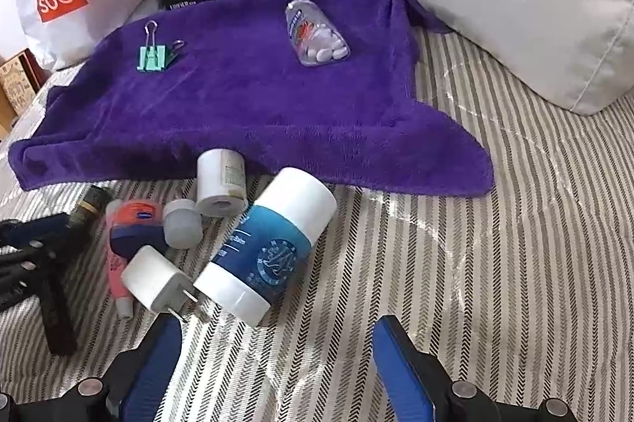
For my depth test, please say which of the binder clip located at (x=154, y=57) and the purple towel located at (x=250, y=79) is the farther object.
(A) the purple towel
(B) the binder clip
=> B
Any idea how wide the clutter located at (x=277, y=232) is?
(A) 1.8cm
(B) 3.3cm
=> B
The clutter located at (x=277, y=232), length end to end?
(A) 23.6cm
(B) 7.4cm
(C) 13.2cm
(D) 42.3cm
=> B
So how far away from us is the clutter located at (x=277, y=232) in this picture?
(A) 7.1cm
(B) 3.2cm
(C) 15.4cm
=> C
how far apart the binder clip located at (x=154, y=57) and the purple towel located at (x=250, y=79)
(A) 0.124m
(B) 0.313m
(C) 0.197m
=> A
